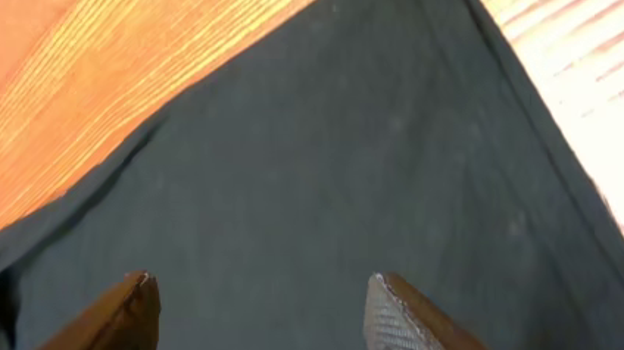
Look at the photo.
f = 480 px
range to the black cloth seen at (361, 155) from gripper tips: 0.155 metres.
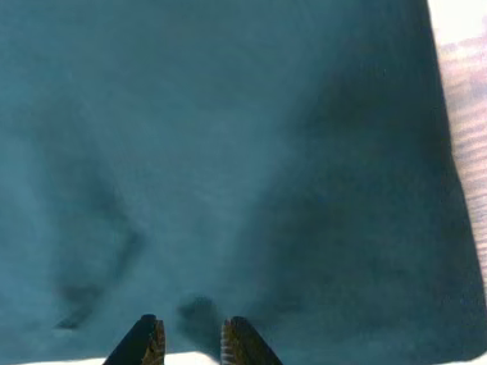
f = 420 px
range to the garment seen at (145, 127) from gripper tips: 0.131 metres.
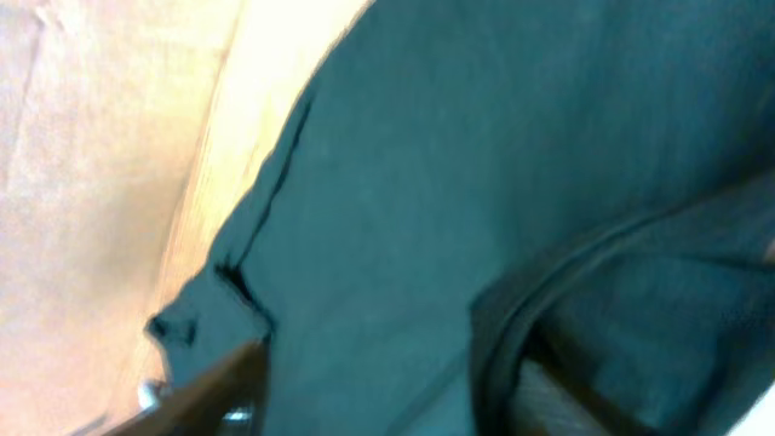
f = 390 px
range to the dark cloth seen at (515, 132) from gripper tips: 0.131 metres.
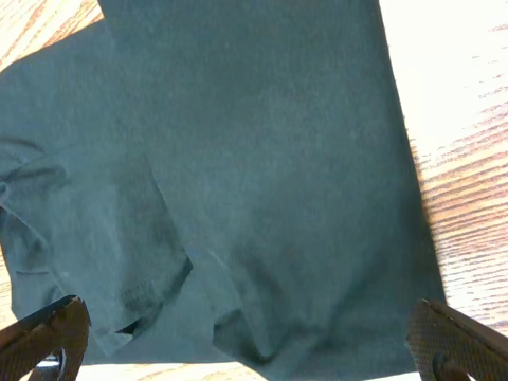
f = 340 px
range to the black cloth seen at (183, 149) from gripper tips: 0.150 metres.
